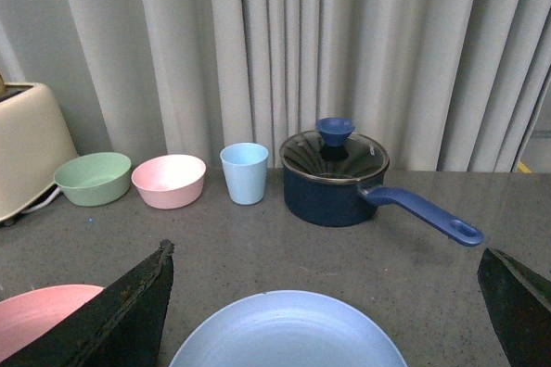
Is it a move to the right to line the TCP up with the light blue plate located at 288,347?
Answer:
No.
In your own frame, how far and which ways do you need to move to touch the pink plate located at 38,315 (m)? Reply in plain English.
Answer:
About 0.274 m to the left, 0.248 m down and 0.181 m forward.
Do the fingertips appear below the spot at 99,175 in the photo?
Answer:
Yes.
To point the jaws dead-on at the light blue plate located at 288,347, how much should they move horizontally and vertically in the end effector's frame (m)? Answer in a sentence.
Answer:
The alignment correction needed for the light blue plate located at 288,347 in the gripper frame is 0.013 m to the left and 0.270 m down.
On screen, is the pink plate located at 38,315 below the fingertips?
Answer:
Yes.
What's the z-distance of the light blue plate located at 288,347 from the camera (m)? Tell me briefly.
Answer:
Somewhere near 0.375 m.
